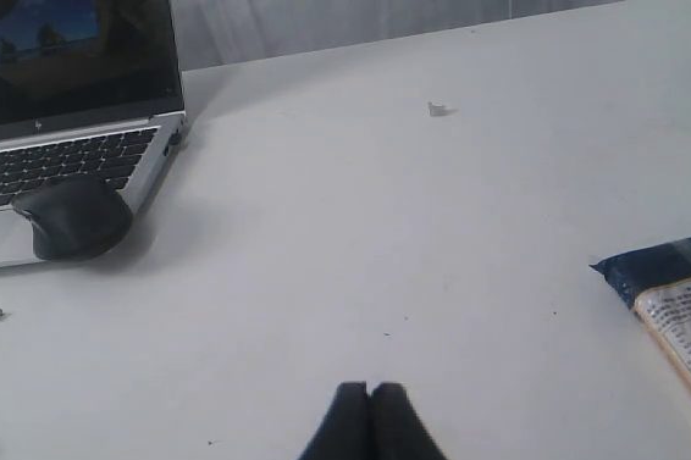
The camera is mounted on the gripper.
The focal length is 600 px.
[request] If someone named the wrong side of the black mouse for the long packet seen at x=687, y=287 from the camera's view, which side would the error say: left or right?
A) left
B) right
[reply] A
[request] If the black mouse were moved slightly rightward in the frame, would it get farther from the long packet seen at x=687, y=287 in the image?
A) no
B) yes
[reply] A
